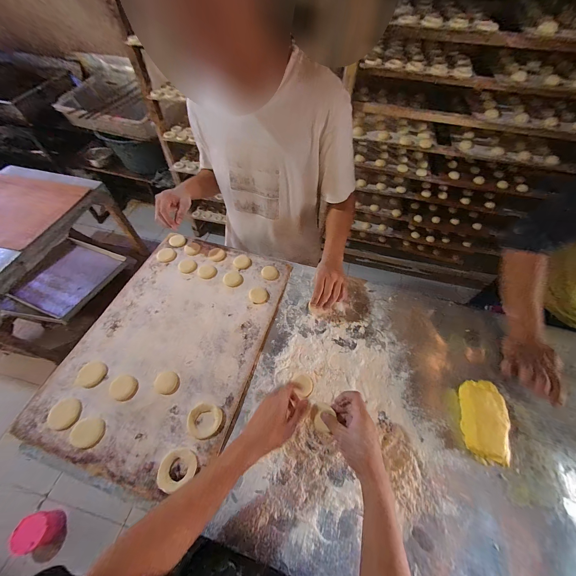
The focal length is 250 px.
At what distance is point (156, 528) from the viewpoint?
0.329 meters

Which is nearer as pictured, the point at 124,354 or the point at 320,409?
the point at 320,409

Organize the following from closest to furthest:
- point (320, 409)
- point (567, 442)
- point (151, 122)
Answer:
point (320, 409) → point (567, 442) → point (151, 122)

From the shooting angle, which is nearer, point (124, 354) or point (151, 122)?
point (124, 354)

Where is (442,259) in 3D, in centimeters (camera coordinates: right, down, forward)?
(104.5, -19.0, 165.4)

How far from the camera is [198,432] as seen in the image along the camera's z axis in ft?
1.646

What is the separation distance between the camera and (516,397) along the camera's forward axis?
1.801ft

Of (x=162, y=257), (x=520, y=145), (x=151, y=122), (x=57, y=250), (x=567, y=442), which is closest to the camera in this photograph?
(x=567, y=442)

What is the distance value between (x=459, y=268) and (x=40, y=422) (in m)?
2.035

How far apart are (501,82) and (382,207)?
0.670m

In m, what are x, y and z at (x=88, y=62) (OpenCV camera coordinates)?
(-1.401, -1.584, 1.722)

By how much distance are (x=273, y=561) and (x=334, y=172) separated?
80.0 cm

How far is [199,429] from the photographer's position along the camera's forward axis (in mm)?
505

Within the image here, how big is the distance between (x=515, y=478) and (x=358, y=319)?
42.2 centimetres

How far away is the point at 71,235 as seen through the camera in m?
1.661

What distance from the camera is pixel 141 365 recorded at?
0.571m

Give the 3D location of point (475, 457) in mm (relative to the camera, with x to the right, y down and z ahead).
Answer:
(377, 341, 494)

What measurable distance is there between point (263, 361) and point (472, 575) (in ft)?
1.652

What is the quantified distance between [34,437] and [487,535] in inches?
34.51

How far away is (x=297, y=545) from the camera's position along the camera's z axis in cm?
41.7

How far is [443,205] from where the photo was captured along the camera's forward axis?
56.22 inches

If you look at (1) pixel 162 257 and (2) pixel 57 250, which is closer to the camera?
(1) pixel 162 257

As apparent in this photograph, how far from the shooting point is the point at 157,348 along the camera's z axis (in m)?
0.590
